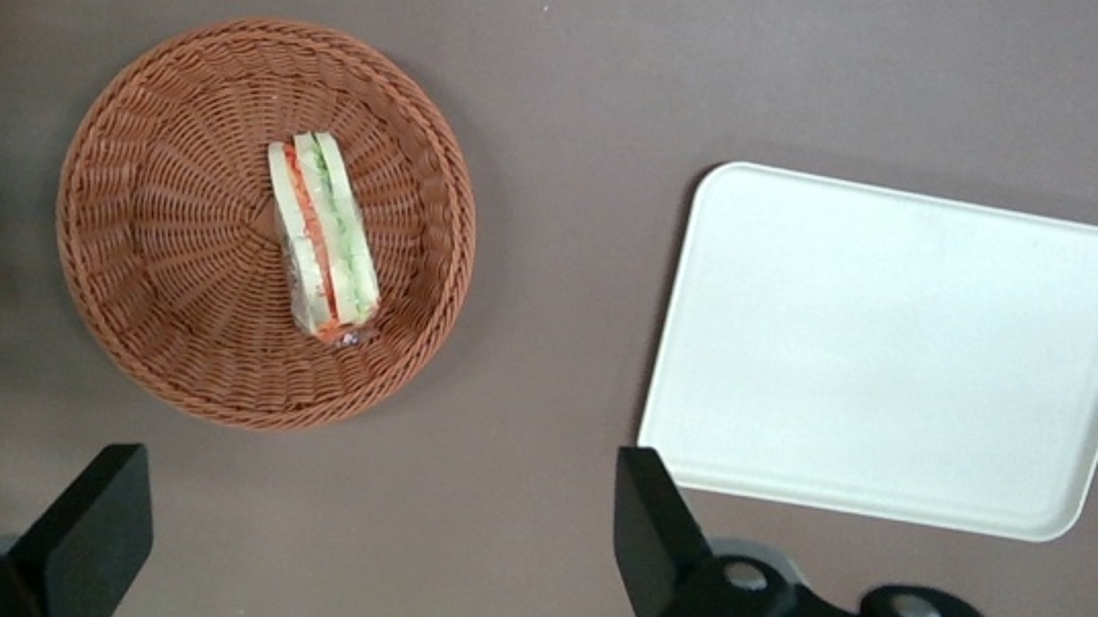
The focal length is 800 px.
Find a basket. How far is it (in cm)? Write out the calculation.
Location: (146, 296)
Edge pixels: (58, 225), (474, 225)
Size in pixels = 474 - 58 = 416 px
True size ≈ 29.0 cm
Distance from the camera = focal length × true size / size in pixels = 800 × 29.0 / 416 = 55.8 cm
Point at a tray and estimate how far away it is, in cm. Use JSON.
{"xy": [894, 347], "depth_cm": 62.9}
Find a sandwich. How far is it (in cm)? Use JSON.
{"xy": [326, 234], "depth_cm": 51.6}
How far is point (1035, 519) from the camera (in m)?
0.654
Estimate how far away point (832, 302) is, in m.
0.622
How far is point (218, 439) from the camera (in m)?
0.633
